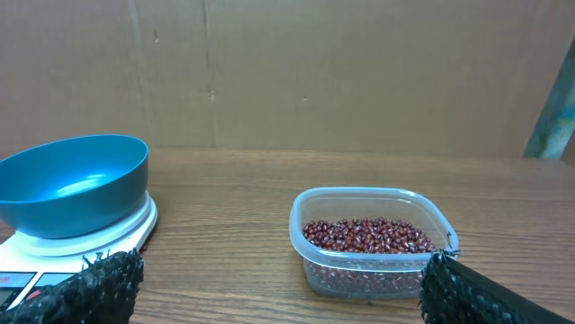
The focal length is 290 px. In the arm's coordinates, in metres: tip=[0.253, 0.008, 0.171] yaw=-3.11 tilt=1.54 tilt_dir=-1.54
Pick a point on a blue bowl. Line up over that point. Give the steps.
Blue bowl: pixel (75, 180)
Where the gripper would land: below the image
Error right in the image ≈ -0.293 m
Error up in the image ≈ 0.278 m
Image right, in the arm's axes = (cos(yaw), sin(yaw)) = (cos(-3.11), sin(-3.11)) = (-1.000, -0.032)
Image up, in the arm's axes = (-sin(yaw), cos(yaw)) = (0.032, -1.000)
Move = error right × image right + error up × image up = -0.293 × (-1.000, -0.032) + 0.278 × (0.032, -1.000) = (0.302, -0.269) m
New position = tip + move = (0.253, 0.008) + (0.302, -0.269) = (0.555, -0.261) m
Distance to move = √(0.302² + (-0.269)²) = 0.404 m
Lined up before moving (within 0.02 m)? 0.404 ≥ 0.02, so no
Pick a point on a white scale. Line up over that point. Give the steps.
White scale: pixel (40, 261)
Where the gripper would land: below the image
Error right in the image ≈ -0.258 m
Error up in the image ≈ 0.156 m
Image right, in the arm's axes = (cos(yaw), sin(yaw)) = (cos(-3.11), sin(-3.11)) = (-1.000, -0.032)
Image up, in the arm's axes = (-sin(yaw), cos(yaw)) = (0.032, -1.000)
Move = error right × image right + error up × image up = -0.258 × (-1.000, -0.032) + 0.156 × (0.032, -1.000) = (0.263, -0.148) m
New position = tip + move = (0.253, 0.008) + (0.263, -0.148) = (0.516, -0.140) m
Distance to move = √(0.263² + (-0.148)²) = 0.302 m
Lined up before moving (within 0.02 m)? 0.302 ≥ 0.02, so no
